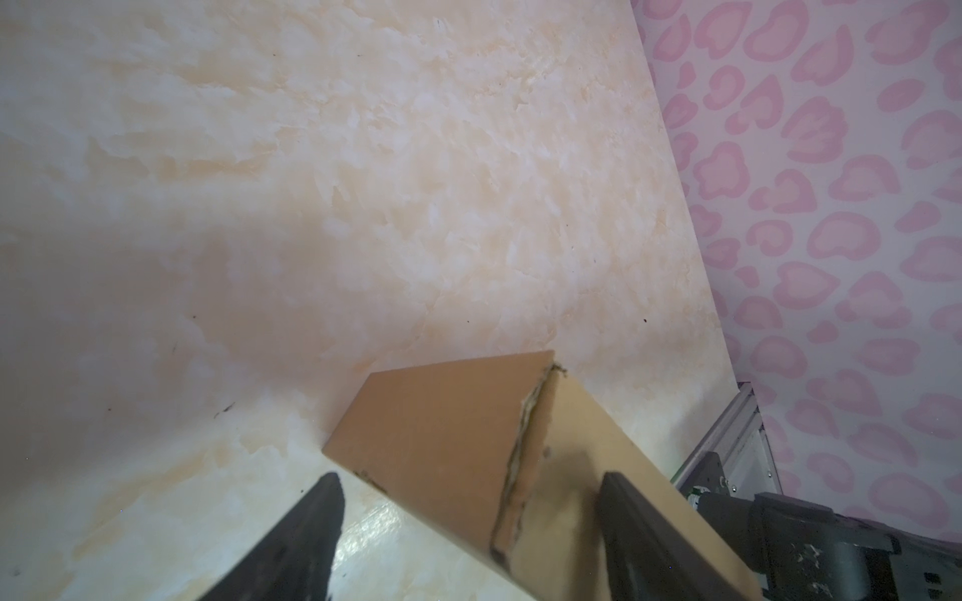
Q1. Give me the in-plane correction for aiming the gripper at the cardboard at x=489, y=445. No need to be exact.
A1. 7mm to the right, 13mm up

